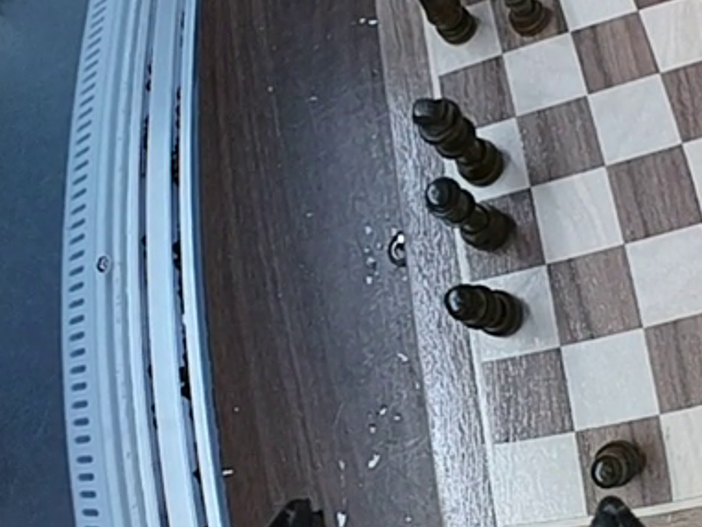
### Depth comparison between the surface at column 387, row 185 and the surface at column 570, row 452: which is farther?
My answer is the surface at column 387, row 185.

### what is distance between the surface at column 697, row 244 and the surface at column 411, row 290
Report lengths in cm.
10.9 cm or so.

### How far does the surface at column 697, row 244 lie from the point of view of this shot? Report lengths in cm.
I'd estimate 19.0 cm.

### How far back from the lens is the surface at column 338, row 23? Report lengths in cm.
It's 32.8 cm away.

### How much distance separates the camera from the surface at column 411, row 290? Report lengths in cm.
Around 24.5 cm.

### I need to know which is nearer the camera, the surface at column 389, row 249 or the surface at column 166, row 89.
The surface at column 389, row 249 is nearer.

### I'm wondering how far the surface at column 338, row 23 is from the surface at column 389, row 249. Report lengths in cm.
Around 13.6 cm.

